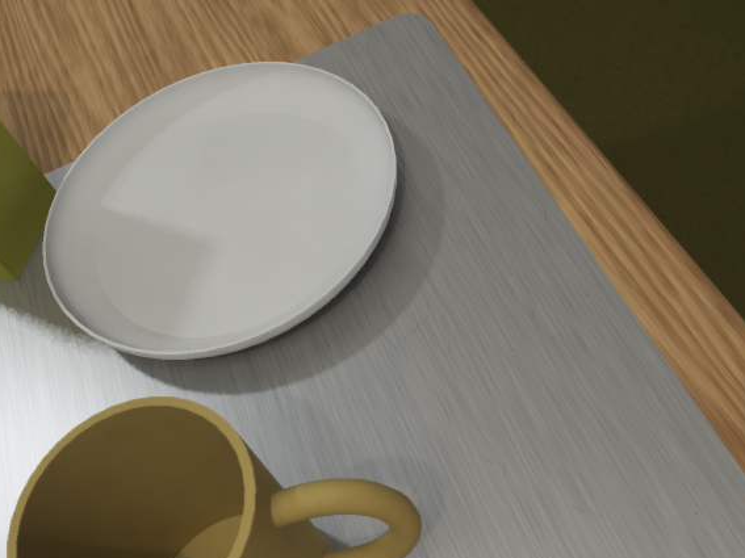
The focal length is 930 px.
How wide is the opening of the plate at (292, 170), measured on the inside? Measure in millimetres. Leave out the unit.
162
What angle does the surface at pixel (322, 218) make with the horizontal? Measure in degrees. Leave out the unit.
0
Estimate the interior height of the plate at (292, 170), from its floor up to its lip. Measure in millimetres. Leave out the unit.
16
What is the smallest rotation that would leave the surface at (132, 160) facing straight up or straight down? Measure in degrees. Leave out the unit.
24
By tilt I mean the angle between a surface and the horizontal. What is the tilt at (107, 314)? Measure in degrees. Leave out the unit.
25
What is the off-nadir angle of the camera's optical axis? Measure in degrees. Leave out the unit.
38
